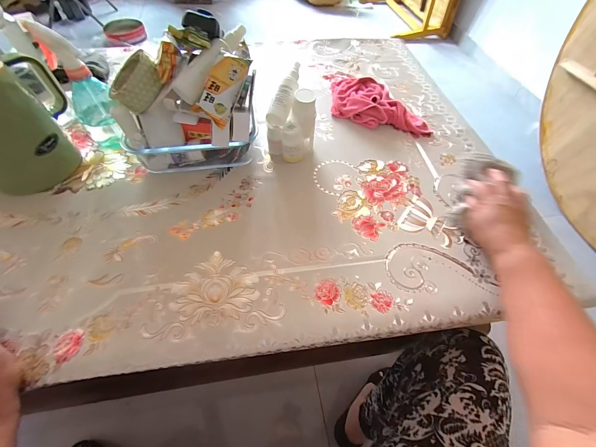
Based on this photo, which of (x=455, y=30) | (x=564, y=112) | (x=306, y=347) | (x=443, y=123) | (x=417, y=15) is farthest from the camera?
(x=417, y=15)

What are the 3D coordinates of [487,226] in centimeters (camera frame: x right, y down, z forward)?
(26.9, 0.4, 39.1)

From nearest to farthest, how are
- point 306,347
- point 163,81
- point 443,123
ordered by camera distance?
point 306,347 < point 163,81 < point 443,123

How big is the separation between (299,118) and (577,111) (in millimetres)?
1202

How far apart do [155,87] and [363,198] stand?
1.193 ft

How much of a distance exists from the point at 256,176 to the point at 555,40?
182.8 centimetres

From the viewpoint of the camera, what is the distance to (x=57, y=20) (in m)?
1.783

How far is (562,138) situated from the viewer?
1.068 m

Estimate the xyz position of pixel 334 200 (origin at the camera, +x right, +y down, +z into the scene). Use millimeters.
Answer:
(61, -39, 464)

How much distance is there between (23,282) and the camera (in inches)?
14.48

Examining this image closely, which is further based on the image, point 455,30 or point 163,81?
point 455,30

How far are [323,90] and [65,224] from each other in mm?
561

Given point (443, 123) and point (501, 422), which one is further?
point (443, 123)

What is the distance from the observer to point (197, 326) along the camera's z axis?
344 mm

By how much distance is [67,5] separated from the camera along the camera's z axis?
1.777 metres

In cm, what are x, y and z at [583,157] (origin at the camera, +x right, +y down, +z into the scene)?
(105.1, -24.4, 101.1)

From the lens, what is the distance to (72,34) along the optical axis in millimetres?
1860

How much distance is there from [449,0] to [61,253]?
93.74 inches

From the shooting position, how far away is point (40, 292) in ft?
1.189

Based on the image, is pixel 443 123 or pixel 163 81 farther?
pixel 443 123

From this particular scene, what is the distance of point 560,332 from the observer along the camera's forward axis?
0.277 meters

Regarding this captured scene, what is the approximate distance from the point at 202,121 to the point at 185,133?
0.124ft

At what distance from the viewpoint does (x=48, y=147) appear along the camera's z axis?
1.410ft
